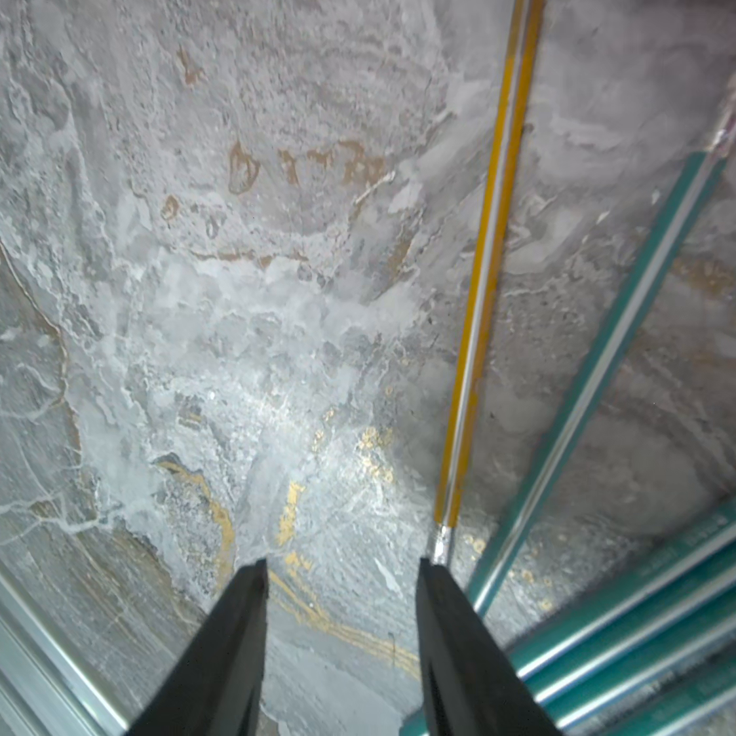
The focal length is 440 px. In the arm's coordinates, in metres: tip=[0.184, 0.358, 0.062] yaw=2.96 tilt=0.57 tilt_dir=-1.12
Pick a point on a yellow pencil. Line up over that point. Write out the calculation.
Yellow pencil: at (499, 183)
Where the gripper would land: (404, 501)
Offset right in the image ≈ 0.029 m
Offset up in the image ≈ 0.094 m
Image right, in the arm's axes = (cos(yaw), sin(yaw)) = (cos(2.96), sin(2.96)) = (-0.984, 0.181)
Image up, in the arm's axes = (-sin(yaw), cos(yaw)) = (-0.181, -0.984)
Move = offset right * image right + offset up * image up = 0.029 * (-0.984, 0.181) + 0.094 * (-0.181, -0.984) = (-0.046, -0.087) m
New position = tip + move = (0.184, 0.358) + (-0.046, -0.087) = (0.138, 0.271) m
Distance to move = sqrt((-0.046)^2 + (-0.087)^2) = 0.098 m
Already lined up (within 0.02 m)? 0.098 >= 0.02, so no
